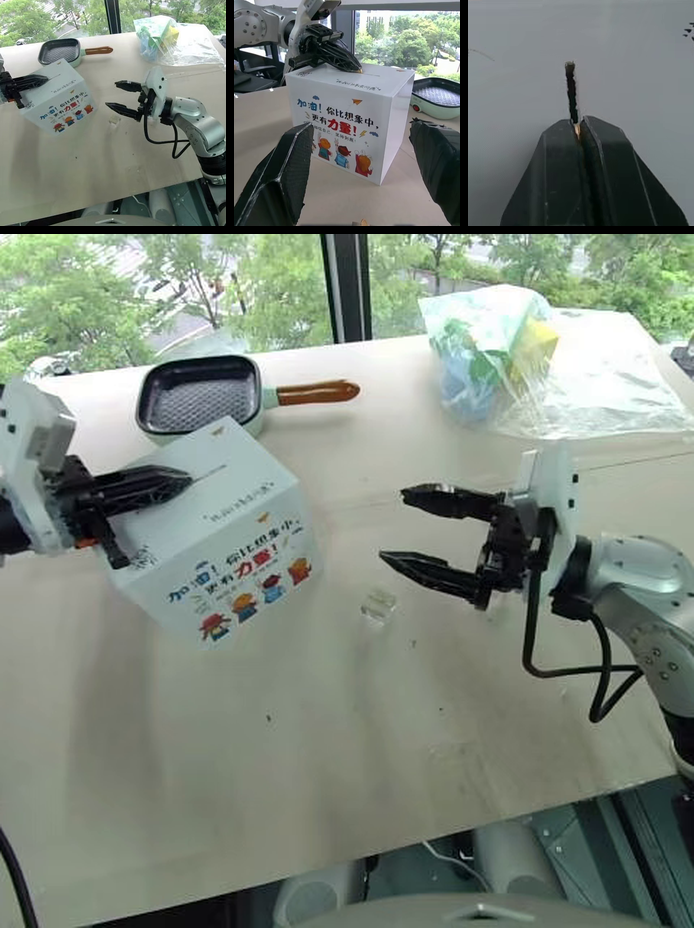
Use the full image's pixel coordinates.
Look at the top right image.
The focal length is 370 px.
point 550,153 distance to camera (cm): 7
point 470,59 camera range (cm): 13
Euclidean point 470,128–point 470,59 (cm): 3
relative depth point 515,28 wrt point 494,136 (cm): 3
